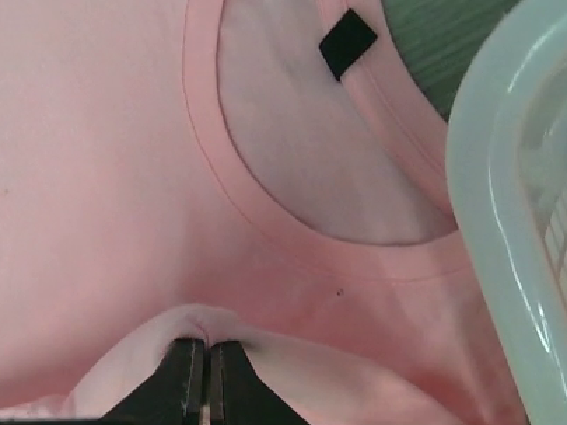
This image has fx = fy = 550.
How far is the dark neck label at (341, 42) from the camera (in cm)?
20.6
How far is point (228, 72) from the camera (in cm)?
23.7
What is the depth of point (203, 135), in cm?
25.0
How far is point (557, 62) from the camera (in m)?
0.103
